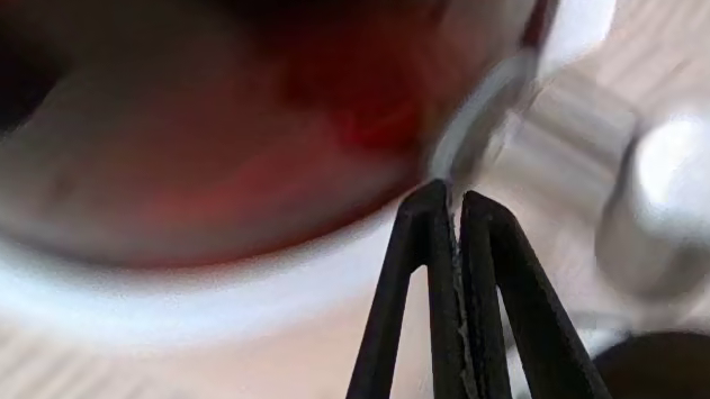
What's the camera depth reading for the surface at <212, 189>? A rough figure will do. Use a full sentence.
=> The distance between the lens and the surface at <212, 189> is 13 centimetres.
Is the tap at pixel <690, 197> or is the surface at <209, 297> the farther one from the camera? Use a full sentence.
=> Seen from the camera, of the tap at pixel <690, 197> and the surface at <209, 297> the further one is the surface at <209, 297>.
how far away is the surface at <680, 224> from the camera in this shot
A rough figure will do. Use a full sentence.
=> From where the picture was taken, the surface at <680, 224> is about 12 centimetres away.
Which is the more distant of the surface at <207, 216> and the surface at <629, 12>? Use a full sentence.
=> Of the surface at <207, 216> and the surface at <629, 12>, the one with the larger depth is the surface at <629, 12>.
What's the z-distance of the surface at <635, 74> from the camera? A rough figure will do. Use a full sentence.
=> The surface at <635, 74> lies at roughly 43 centimetres from the camera.
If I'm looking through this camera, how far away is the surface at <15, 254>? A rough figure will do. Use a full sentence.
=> The surface at <15, 254> sits 15 centimetres from the camera.
